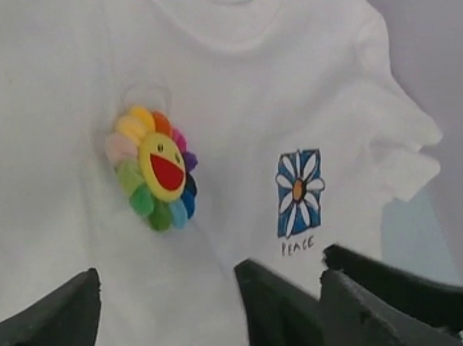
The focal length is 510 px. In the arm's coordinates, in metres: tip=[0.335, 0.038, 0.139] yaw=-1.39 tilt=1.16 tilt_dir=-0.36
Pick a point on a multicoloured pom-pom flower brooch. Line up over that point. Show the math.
Multicoloured pom-pom flower brooch: pixel (153, 162)
Where the gripper would land: (3, 267)
Offset right in the image ≈ 0.075 m
Offset up in the image ≈ 0.054 m
Image right, in the arm's axes = (cos(yaw), sin(yaw)) = (cos(-1.39), sin(-1.39)) = (0.180, -0.984)
Image up, in the arm's axes = (-sin(yaw), cos(yaw)) = (0.984, 0.180)
Move = offset right · image right + offset up · image up = 0.075 · (0.180, -0.984) + 0.054 · (0.984, 0.180) = (0.067, -0.064) m
Target = tip + move = (0.335, 0.038) + (0.067, -0.064) = (0.402, -0.026) m
Distance to move = √(0.067² + (-0.064)²) = 0.093 m
Lined up already (within 0.02 m)? 0.093 ≥ 0.02, so no
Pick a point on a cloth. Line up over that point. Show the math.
Cloth: pixel (52, 12)
Where the gripper would land: (3, 267)
Offset right in the image ≈ 0.022 m
Offset up in the image ≈ 0.125 m
Image right, in the arm's axes = (cos(yaw), sin(yaw)) = (cos(-1.39), sin(-1.39)) = (0.180, -0.984)
Image up, in the arm's axes = (-sin(yaw), cos(yaw)) = (0.984, 0.180)
Move = offset right · image right + offset up · image up = 0.022 · (0.180, -0.984) + 0.125 · (0.984, 0.180) = (0.127, 0.001) m
Target = tip + move = (0.335, 0.038) + (0.127, 0.001) = (0.462, 0.039) m
Distance to move = √(0.127² + 0.001²) = 0.127 m
Lined up already (within 0.02 m)? 0.127 ≥ 0.02, so no
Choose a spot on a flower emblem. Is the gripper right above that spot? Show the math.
Flower emblem: pixel (300, 181)
Where the gripper would land: (3, 267)
Offset right in the image ≈ 0.262 m
Offset up in the image ≈ 0.059 m
Image right, in the arm's axes = (cos(yaw), sin(yaw)) = (cos(-1.39), sin(-1.39)) = (0.180, -0.984)
Image up, in the arm's axes = (-sin(yaw), cos(yaw)) = (0.984, 0.180)
Move = offset right · image right + offset up · image up = 0.262 · (0.180, -0.984) + 0.059 · (0.984, 0.180) = (0.105, -0.247) m
Target = tip + move = (0.335, 0.038) + (0.105, -0.247) = (0.440, -0.209) m
Distance to move = √(0.105² + (-0.247)²) = 0.268 m
Lined up (within 0.02 m)? 0.268 ≥ 0.02, so no
